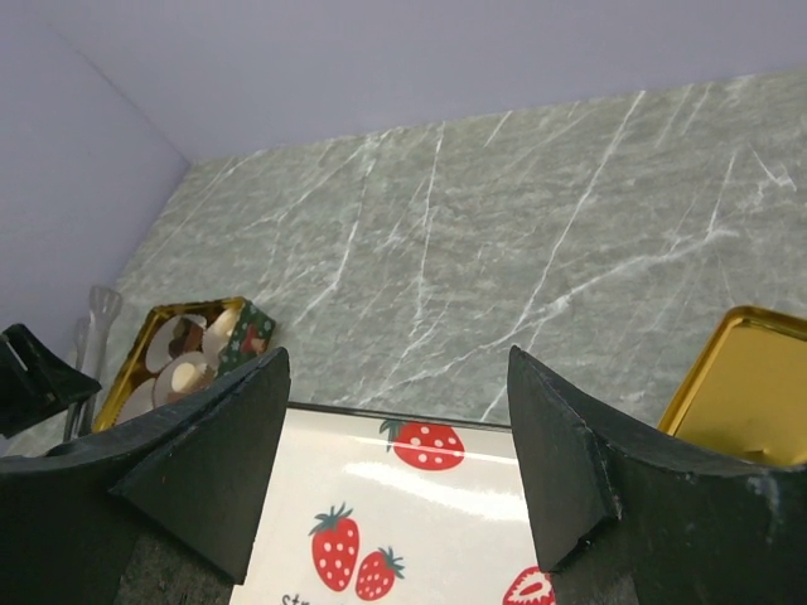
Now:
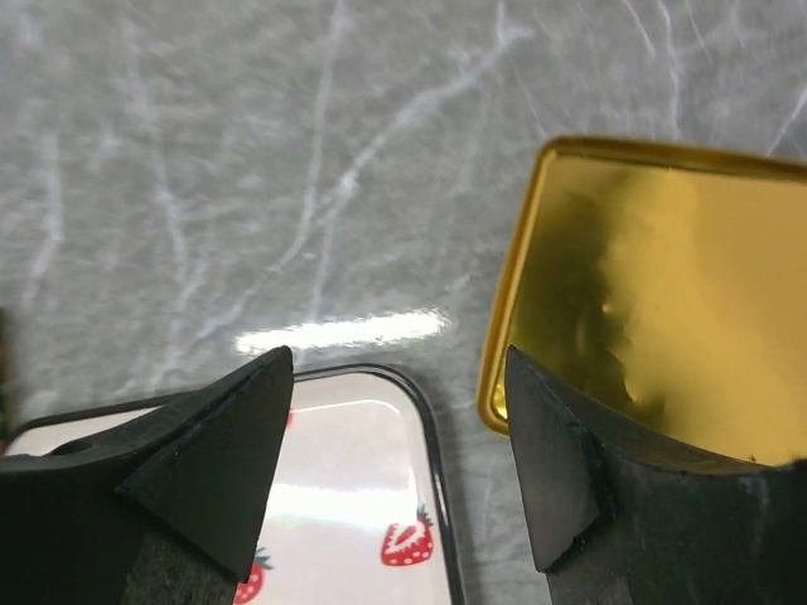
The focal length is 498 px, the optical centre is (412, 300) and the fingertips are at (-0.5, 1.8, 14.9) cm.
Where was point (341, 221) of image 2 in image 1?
[547, 327]
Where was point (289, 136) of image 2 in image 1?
[525, 262]
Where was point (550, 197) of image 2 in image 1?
[729, 351]
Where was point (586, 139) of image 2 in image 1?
[772, 313]
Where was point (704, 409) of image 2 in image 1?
out of view
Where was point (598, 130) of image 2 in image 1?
[782, 311]
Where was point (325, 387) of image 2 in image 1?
[488, 439]
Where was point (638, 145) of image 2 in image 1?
out of view
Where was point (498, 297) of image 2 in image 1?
[666, 415]
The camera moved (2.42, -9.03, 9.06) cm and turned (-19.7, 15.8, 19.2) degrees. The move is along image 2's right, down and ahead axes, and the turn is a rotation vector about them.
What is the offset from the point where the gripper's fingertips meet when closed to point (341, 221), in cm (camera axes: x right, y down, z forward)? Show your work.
In image 1: (547, 327)
Lens distortion: small
Corrected for the turn = (547, 327) rotated by (19.7, -15.8, -19.2) degrees = (383, 131)
Shift in y = 131 − 221 = -90 px
Pixels from centre = 131 − 300 = -169 px
Depth = (focal length × move down − pixels from centre × move ahead) ÷ shift = (498 × (-9.03) − (-169) × 9.06) ÷ (-90) = (-4496.94 − (-1531.14)) ÷ (-90) = -2965.8 ÷ (-90) = 33.0 cm
Right of the camera = (x − centre x) × depth ÷ focal length = (341 − 412) × 33.0 ÷ 498 = -4.7 cm
Down from the camera = (y − centre y) × depth ÷ focal length = (221 − 300) × 33.0 ÷ 498 = -5.2 cm
From the fingertips = (right, down, depth) − fingertips = (-4.7, -5.2, 33.0) − (-0.5, 1.8, 14.9) = (-4.2, -7.0, 18.1) cm
Would closing now pinch that exact spot? no
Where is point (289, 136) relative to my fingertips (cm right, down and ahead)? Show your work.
In image 1: (525, 262)
Lens distortion: small
Corrected for the turn = (525, 262) rotated by (19.7, -15.8, -19.2) degrees = (340, 67)
Shift in y = 67 − 136 = -69 px
Pixels from centre = 67 − 300 = -233 px
Depth = (focal length × move down − pixels from centre × move ahead) ÷ shift = (498 × (-9.03) − (-233) × 9.06) ÷ (-69) = (-4496.94 − (-2110.98)) ÷ (-69) = -2385.96 ÷ (-69) = 34.6 cm
Right of the camera = (x − centre x) × depth ÷ focal length = (289 − 412) × 34.6 ÷ 498 = -8.5 cm
Down from the camera = (y − centre y) × depth ÷ focal length = (136 − 300) × 34.6 ÷ 498 = -11.4 cm
From the fingertips = (right, down, depth) − fingertips = (-8.5, -11.4, 34.6) − (-0.5, 1.8, 14.9) = (-8.0, -13.2, 19.7) cm
Would closing now pinch that exact spot? no
